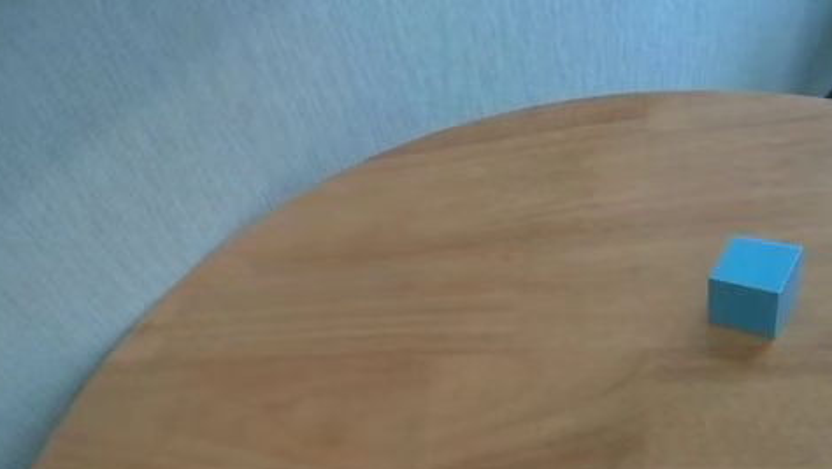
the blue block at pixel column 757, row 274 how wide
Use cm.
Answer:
4.0 cm
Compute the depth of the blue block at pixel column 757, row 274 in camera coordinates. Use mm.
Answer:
302 mm
